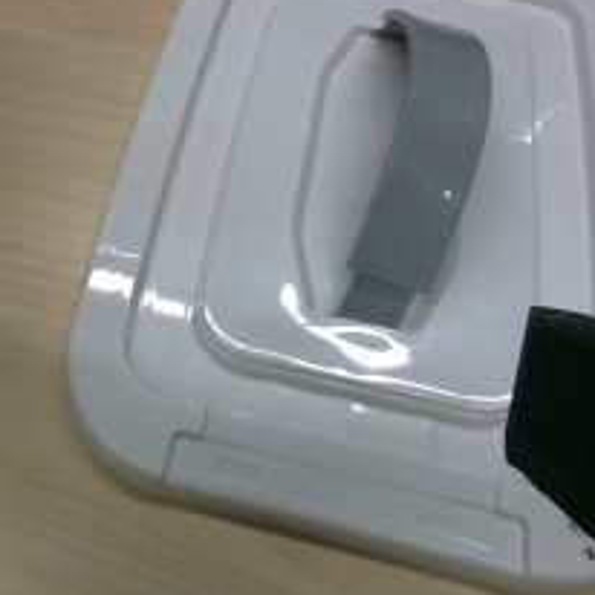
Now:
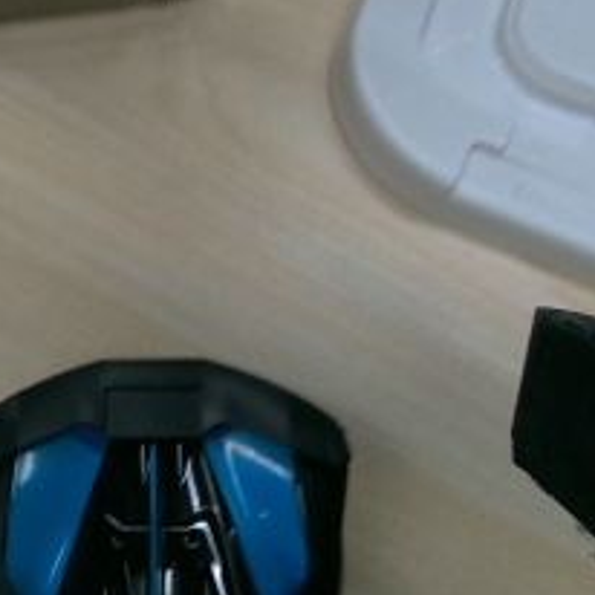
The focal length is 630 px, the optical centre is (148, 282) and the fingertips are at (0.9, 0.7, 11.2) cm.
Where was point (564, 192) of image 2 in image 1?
[259, 462]
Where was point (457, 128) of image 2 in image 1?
[159, 423]
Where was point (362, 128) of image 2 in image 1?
[86, 433]
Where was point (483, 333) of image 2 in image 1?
out of view
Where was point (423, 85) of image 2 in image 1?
[129, 384]
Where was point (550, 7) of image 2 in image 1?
[229, 290]
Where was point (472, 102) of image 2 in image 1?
[169, 398]
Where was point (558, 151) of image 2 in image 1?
[250, 424]
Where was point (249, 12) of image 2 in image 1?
out of view
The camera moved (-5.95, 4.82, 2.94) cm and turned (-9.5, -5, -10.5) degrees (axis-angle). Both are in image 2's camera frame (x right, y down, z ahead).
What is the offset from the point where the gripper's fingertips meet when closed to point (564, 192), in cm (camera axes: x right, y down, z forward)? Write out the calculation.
Match in image 1: (259, 462)
Lens distortion: small
With the camera's turn undone = (259, 462) rotated by (9.5, 5, 10.5) degrees = (287, 377)
Parallax in x = 287 - 564 = -277 px
Pixels from centre = 287 - 148 = 139 px
Depth = (focal length · move right - pixels from centre · move ahead) / parallax = (630 · (-5.95) - 139 · 2.94) / (-277) = (-3748.5 - 408.66) / (-277) = -4157.16 / (-277) = 15.0 cm
Right of the camera = (x - centre x) · depth / focal length = (564 - 148) · 15.0 / 630 = 9.9 cm
Down from the camera = (y - centre y) · depth / focal length = (192 - 282) · 15.0 / 630 = -2.1 cm
From the fingertips = (right, down, depth) - fingertips = (9.9, -2.1, 15.0) - (0.9, 0.7, 11.2) = (9.0, -2.8, 3.8) cm
Is that point where the fingertips would close? no
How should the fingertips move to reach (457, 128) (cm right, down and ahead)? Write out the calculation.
Match in image 1: (159, 423)
Lens distortion: small
With the camera's turn undone = (159, 423) rotated by (9.5, 5, 10.5) degrees = (197, 322)
Parallax in x = 197 - 457 = -260 px
Pixels from centre = 197 - 148 = 49 px
Depth = (focal length · move right - pixels from centre · move ahead) / parallax = (630 · (-5.95) - 49 · 2.94) / (-260) = (-3748.5 - 144.06) / (-260) = -3892.56 / (-260) = 15.0 cm
Right of the camera = (x - centre x) · depth / focal length = (457 - 148) · 15.0 / 630 = 7.4 cm
Down from the camera = (y - centre y) · depth / focal length = (128 - 282) · 15.0 / 630 = -3.7 cm
From the fingertips = (right, down, depth) - fingertips = (7.4, -3.7, 15.0) - (0.9, 0.7, 11.2) = (6.5, -4.4, 3.8) cm
Is that point where the fingertips would close? no
